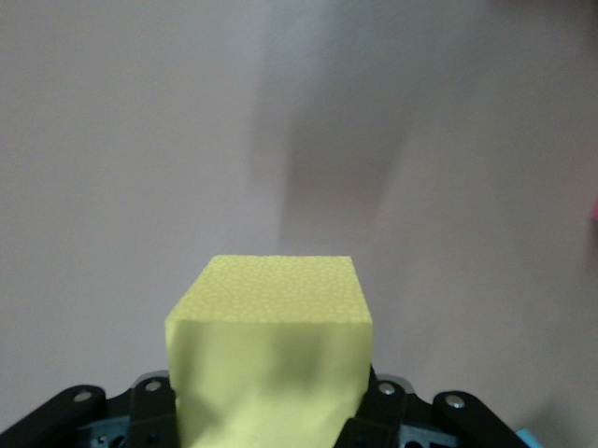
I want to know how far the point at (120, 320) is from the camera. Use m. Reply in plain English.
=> Close to 0.281 meters.
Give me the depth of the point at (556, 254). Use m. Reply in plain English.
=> That's 0.256 meters.
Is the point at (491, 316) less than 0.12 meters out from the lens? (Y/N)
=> N
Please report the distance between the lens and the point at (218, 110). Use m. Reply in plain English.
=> 0.237 meters from the camera.
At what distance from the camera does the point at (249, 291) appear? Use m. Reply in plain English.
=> Estimated at 0.125 meters.
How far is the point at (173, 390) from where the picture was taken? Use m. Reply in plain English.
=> 0.112 meters.
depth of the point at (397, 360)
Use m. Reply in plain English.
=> The depth is 0.283 meters.
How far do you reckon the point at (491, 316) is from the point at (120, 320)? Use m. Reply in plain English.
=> Close to 0.285 meters.
